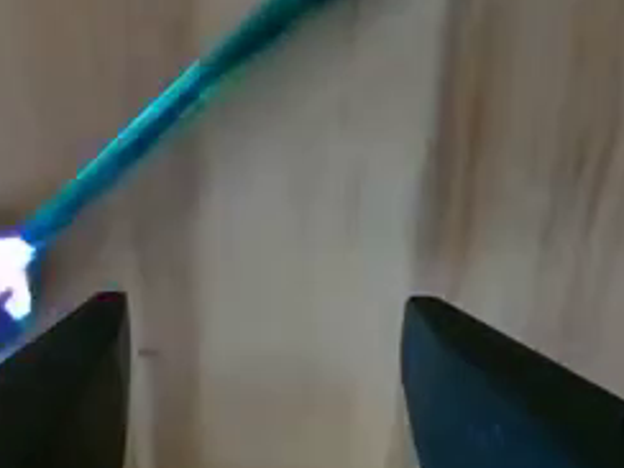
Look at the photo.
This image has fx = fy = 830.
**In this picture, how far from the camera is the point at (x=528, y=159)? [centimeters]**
11.6 centimeters

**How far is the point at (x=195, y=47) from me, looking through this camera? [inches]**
4.5 inches

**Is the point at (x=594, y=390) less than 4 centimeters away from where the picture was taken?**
No

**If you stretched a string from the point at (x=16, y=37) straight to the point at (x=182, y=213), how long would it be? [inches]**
1.4 inches

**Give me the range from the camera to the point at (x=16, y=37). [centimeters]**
11.6 centimeters

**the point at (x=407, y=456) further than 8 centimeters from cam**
Yes

